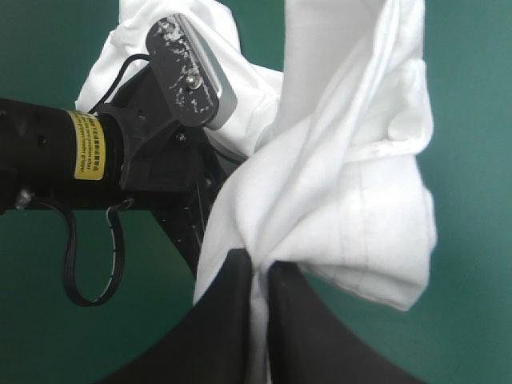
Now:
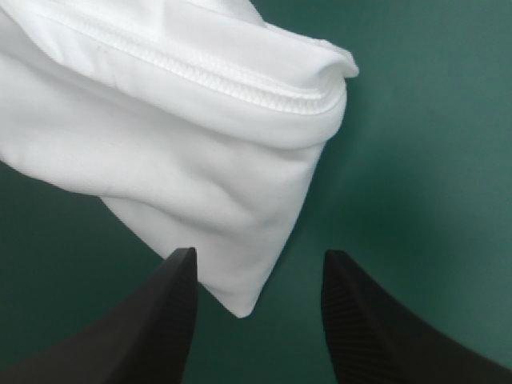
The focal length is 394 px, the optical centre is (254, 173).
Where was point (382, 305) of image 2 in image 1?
on the gripper
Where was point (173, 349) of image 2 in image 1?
on the gripper
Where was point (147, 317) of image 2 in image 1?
on the gripper
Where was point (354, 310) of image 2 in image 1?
on the gripper
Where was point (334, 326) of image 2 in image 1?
on the gripper
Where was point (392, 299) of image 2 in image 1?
on the gripper
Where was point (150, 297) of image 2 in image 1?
on the gripper
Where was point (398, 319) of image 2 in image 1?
on the gripper
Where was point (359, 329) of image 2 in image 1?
on the gripper
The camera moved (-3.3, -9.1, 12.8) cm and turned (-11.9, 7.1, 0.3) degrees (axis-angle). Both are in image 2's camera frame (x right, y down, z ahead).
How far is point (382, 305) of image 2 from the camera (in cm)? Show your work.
Match in image 1: it moves with the camera, so can't triangulate
Depth by eye ≈ 8.7 cm
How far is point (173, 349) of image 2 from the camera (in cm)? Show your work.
Match in image 1: it moves with the camera, so can't triangulate
Depth by eye ≈ 9.5 cm
